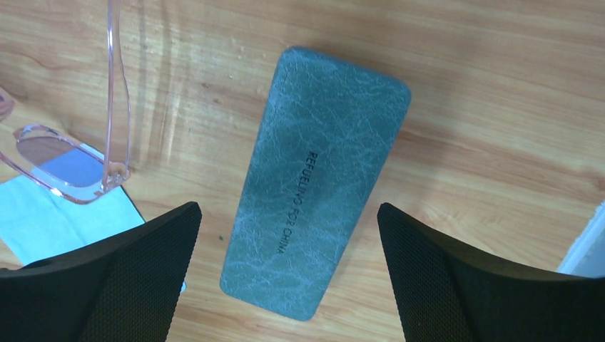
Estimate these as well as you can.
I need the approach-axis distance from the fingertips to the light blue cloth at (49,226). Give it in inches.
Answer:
About 1.6 in.
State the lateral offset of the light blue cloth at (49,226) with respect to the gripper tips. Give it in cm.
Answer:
I'd say 19.6 cm left.
